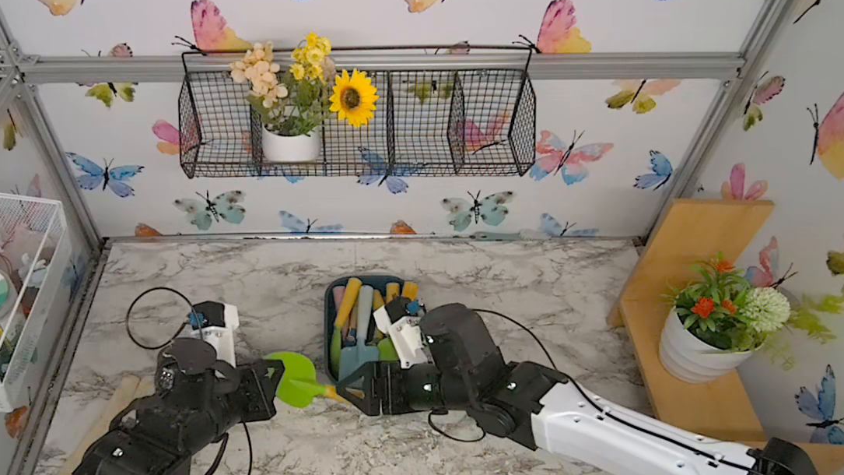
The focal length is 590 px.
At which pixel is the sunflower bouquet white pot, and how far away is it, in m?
(293, 93), 0.880 m
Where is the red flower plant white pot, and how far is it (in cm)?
(712, 325), 83.2 cm
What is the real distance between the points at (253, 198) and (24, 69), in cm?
45.0
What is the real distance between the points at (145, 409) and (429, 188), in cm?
79.6
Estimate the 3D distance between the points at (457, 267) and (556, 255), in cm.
21.4
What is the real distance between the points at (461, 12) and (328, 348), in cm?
57.3
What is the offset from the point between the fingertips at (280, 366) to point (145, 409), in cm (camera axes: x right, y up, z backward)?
-10.8, -1.8, 20.0
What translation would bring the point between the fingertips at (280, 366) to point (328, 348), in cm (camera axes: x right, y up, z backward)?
5.6, 0.3, -23.0
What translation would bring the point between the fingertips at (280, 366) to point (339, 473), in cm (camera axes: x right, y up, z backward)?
7.6, -18.5, -15.3
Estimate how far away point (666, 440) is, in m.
0.501
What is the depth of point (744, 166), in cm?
99.8
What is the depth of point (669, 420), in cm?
90.1
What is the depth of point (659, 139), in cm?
108.0
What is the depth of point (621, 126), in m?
1.050
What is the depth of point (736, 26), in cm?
92.8
